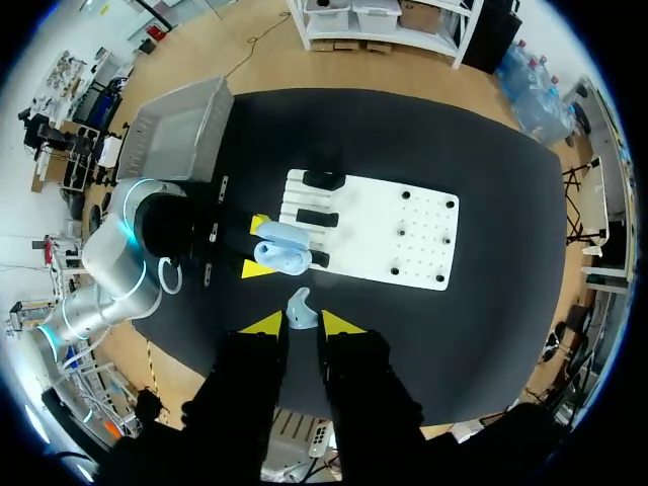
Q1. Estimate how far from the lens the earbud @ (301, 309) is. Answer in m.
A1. 0.102 m

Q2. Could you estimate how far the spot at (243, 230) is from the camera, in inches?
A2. 14.7 in

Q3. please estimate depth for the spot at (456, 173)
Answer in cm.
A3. 29.9 cm

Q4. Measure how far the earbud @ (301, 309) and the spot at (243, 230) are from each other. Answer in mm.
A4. 300 mm

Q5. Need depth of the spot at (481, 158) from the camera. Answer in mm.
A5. 286 mm

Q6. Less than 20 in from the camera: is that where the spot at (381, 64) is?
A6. No

